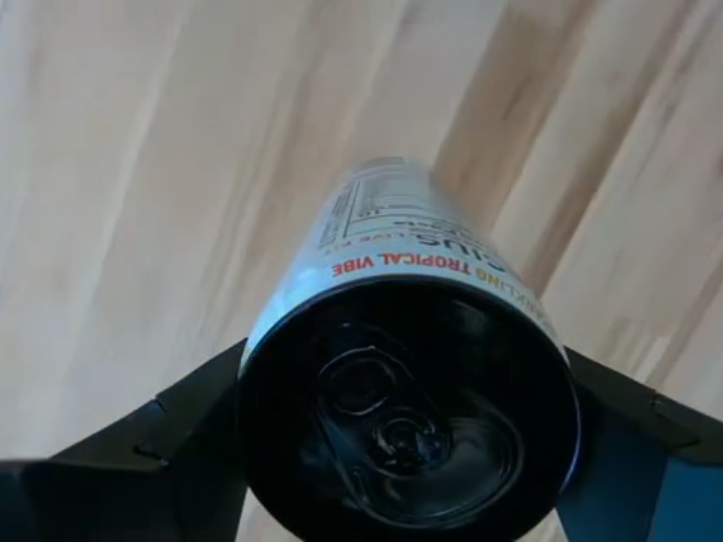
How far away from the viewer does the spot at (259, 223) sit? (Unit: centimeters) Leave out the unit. 24.4
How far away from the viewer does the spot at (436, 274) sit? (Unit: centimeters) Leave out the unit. 7.3
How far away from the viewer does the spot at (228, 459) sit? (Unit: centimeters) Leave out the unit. 7.9
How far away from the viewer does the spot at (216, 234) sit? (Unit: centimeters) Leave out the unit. 24.3
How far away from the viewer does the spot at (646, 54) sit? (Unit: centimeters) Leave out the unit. 24.8
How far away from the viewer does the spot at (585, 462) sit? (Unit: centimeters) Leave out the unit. 7.8
